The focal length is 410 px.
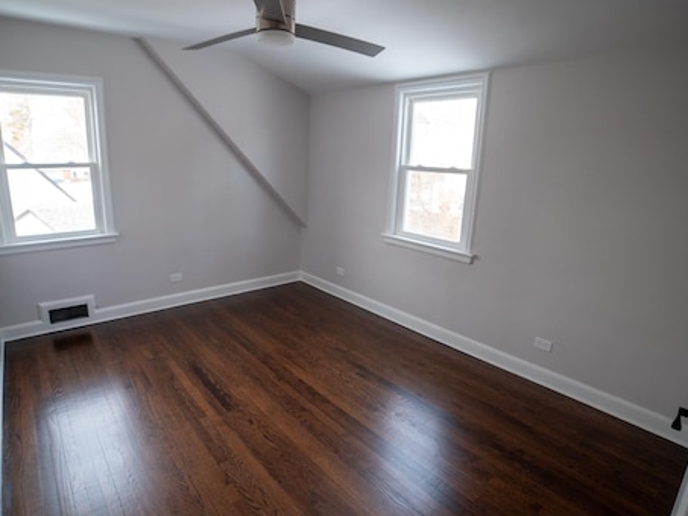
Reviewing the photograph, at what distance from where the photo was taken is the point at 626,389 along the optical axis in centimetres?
280

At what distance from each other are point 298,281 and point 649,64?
393 cm

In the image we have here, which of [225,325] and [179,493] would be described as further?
[225,325]

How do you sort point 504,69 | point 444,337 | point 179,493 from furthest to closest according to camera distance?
point 444,337 > point 504,69 > point 179,493

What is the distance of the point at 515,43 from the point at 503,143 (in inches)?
27.6

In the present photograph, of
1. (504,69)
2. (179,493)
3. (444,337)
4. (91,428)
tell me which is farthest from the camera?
(444,337)

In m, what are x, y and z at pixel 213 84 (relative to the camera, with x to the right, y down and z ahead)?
(-1.27, -1.67, 3.89)

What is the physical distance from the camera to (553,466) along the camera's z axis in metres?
2.35

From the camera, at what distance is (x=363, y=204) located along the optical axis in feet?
14.3

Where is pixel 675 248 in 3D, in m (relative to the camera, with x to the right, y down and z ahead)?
(1.92, -0.06, 2.52)

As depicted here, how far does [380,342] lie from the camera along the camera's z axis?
3.73 metres

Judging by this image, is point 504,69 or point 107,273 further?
point 107,273

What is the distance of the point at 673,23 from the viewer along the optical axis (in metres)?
2.19

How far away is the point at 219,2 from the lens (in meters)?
2.58

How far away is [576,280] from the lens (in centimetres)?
293

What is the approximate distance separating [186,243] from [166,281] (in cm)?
44

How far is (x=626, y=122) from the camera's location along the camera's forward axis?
258cm

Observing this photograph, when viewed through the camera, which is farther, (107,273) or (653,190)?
(107,273)

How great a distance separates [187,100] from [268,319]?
2.28 metres

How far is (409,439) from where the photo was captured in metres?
2.49

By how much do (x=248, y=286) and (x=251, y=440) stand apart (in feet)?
8.70

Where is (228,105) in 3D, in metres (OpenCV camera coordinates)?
(-1.16, -1.52, 4.04)

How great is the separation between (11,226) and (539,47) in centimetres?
415
